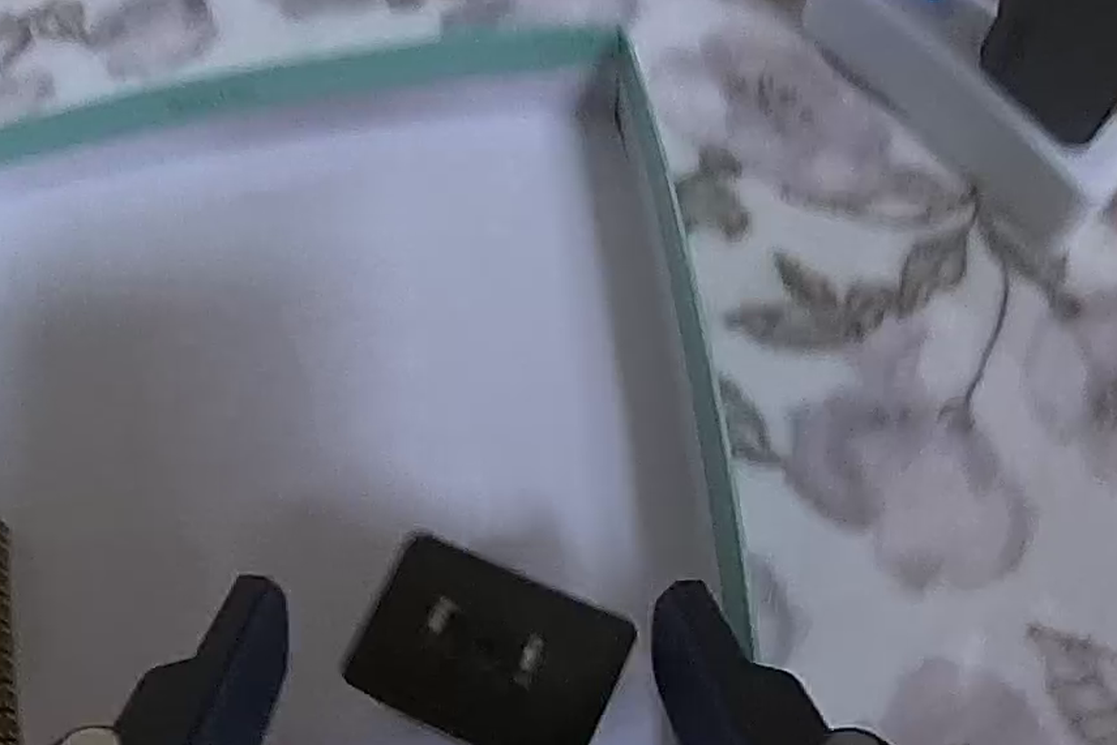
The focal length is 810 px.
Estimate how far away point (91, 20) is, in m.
0.278
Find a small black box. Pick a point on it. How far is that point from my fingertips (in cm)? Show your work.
Where the fingertips would meet: pixel (469, 603), depth: about 12.9 cm
Small black box: pixel (473, 649), depth: about 11.2 cm
Ahead = object depth - fingertip depth = 11.2 - 12.9 = -1.7 cm
Right of the fingertips: about 0.0 cm
Down from the fingertips: about 0.2 cm
Total distance = sqrt(ahead^2 + right^2 + down^2) = sqrt((-1.7)^2 + 0.0^2 + 0.2^2) = 1.7 cm
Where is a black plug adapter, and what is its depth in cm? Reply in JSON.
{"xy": [1088, 7], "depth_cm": 13.6}
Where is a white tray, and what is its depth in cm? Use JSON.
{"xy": [285, 319], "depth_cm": 20.0}
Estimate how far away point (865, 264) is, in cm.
19.4
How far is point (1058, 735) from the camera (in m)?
0.135
